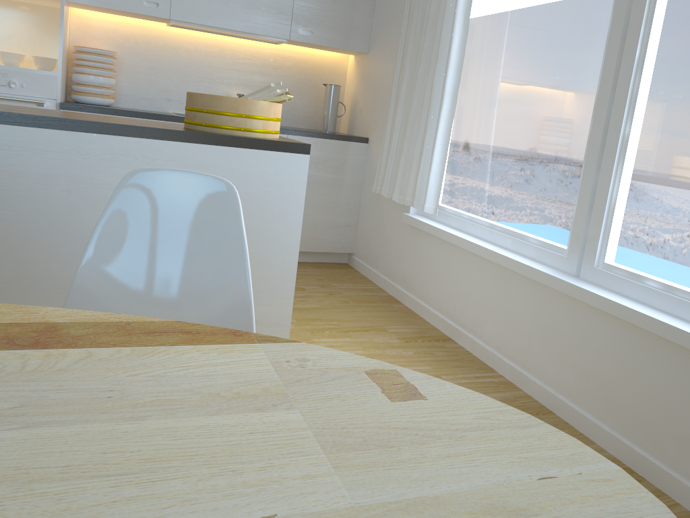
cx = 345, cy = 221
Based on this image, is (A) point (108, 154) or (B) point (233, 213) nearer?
(B) point (233, 213)

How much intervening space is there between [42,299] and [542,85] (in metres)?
2.23

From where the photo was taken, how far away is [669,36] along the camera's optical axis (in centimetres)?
212

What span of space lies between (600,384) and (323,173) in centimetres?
246

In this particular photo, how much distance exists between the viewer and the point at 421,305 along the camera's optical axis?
3.44 metres

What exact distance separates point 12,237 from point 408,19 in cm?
262

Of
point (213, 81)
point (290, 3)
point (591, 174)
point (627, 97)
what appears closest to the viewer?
point (627, 97)

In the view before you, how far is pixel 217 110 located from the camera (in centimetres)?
220

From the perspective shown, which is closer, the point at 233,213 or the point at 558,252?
the point at 233,213

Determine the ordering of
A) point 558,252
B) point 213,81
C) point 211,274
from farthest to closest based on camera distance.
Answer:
point 213,81
point 558,252
point 211,274

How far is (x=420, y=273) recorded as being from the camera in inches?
137

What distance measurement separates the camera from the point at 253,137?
218 cm

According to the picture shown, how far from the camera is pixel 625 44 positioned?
2.26 meters

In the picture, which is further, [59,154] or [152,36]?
[152,36]

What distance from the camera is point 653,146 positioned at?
216cm

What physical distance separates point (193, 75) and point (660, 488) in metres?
3.72

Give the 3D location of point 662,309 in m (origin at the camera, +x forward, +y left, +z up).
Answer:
(2.05, -1.09, -0.30)

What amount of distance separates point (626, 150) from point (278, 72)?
2.90m

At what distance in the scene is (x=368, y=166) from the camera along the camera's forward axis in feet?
13.9

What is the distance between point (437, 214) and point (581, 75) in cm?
120

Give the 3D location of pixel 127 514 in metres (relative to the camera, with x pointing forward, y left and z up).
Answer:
(0.47, 0.17, -0.23)

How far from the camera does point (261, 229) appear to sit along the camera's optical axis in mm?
2238

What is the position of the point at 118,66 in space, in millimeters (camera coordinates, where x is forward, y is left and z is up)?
(4125, 1564, 1070)
